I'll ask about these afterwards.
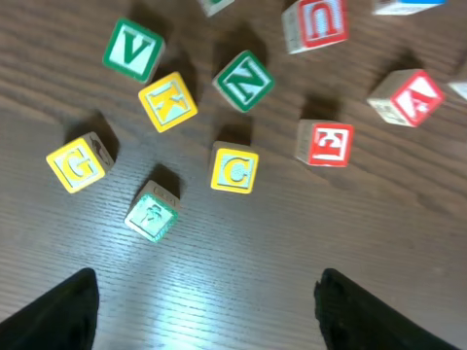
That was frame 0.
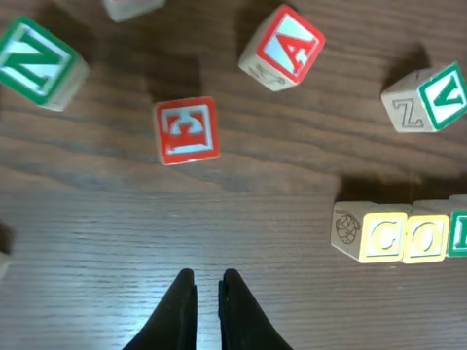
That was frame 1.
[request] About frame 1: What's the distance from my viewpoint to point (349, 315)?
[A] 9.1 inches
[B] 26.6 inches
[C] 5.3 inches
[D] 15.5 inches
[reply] [A] 9.1 inches
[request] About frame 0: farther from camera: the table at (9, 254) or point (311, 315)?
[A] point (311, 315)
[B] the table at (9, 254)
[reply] [A] point (311, 315)
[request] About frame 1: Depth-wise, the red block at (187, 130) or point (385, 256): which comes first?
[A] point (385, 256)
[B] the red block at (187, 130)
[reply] [B] the red block at (187, 130)
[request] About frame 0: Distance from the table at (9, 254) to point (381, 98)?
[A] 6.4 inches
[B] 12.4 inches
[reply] [B] 12.4 inches
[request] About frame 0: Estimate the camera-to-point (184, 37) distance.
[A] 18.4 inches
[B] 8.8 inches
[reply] [B] 8.8 inches
